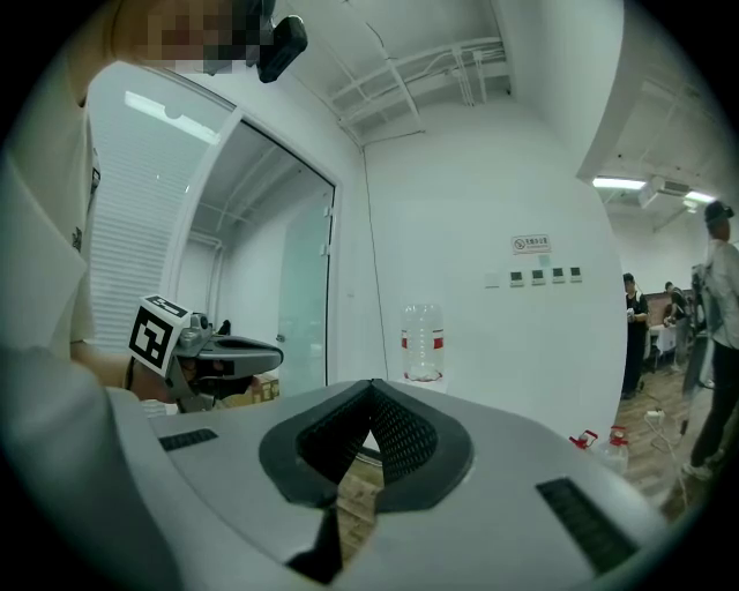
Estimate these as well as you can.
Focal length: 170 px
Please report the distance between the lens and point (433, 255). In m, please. 1.16 meters
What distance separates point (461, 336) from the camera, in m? 1.01 meters
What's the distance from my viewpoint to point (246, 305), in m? 2.51 meters
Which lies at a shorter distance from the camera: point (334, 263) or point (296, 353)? point (334, 263)
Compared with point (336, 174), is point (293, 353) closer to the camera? no
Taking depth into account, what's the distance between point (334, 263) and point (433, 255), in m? 0.71 meters
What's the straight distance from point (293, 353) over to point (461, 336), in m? 1.44 meters
